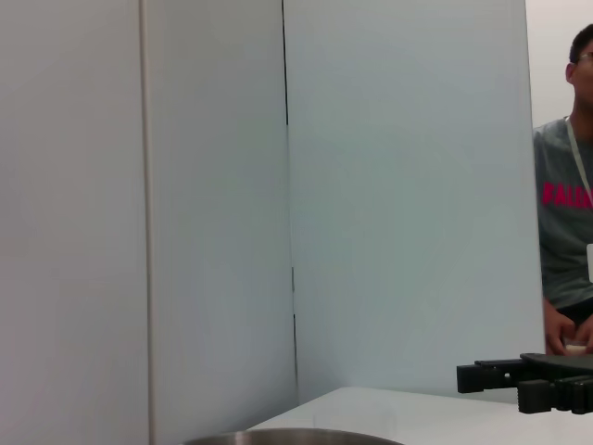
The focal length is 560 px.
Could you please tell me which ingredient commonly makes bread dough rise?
Yeast
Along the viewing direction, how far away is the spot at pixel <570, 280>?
about 116.8 centimetres
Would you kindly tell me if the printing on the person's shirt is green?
No, it is pink.
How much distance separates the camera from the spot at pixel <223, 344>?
about 74.3 centimetres
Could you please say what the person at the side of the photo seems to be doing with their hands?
Holding them together in front
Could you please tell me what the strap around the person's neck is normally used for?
It is normally used to hang a badge or card around the neck.
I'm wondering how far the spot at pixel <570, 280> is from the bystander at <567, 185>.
about 19.4 centimetres
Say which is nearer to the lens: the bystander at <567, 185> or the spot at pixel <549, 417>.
the spot at pixel <549, 417>
